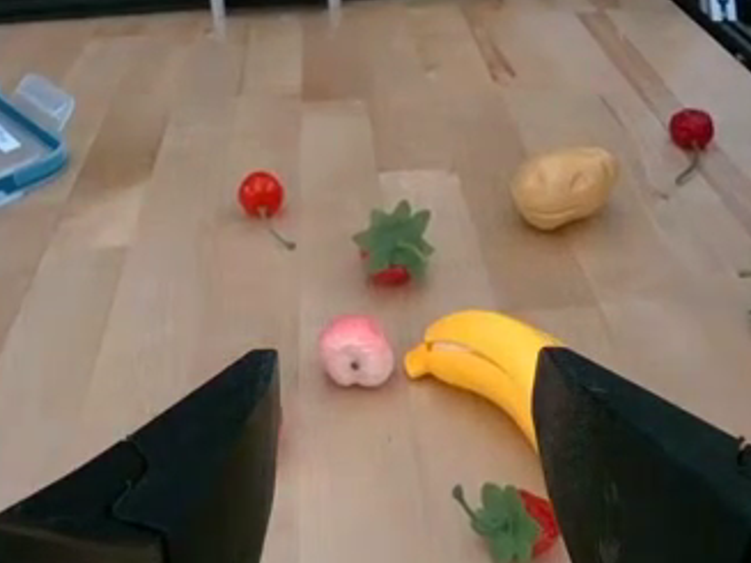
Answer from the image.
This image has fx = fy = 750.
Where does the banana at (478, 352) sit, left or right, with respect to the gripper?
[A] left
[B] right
B
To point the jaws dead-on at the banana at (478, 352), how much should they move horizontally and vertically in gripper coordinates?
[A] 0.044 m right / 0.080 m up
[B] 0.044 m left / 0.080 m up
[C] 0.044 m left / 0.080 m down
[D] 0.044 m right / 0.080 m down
D
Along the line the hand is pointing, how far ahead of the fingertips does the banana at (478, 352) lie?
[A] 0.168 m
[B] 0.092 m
A
